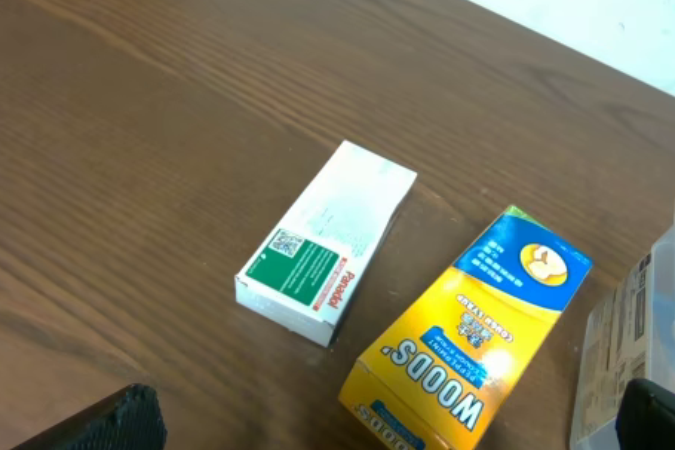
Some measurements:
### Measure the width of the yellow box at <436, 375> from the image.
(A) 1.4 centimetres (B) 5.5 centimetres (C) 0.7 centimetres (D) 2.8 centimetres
B

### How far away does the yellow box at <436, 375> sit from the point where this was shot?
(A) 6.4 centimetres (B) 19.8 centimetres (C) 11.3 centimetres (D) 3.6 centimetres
B

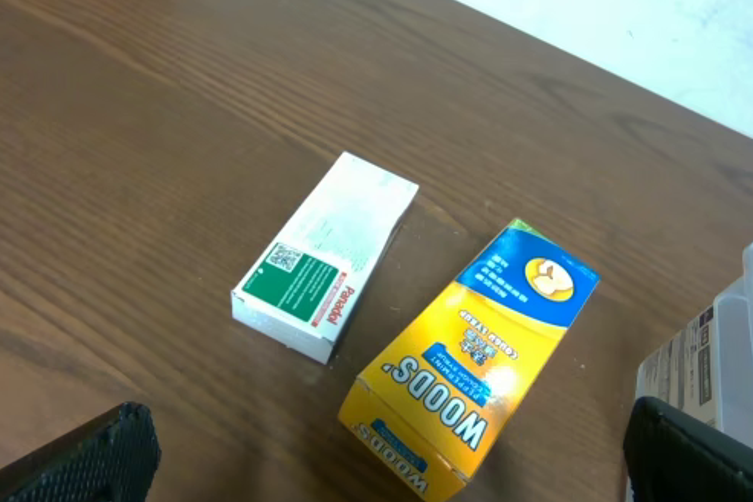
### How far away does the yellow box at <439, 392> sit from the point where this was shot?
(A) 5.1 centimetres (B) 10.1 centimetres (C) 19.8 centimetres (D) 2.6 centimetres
C

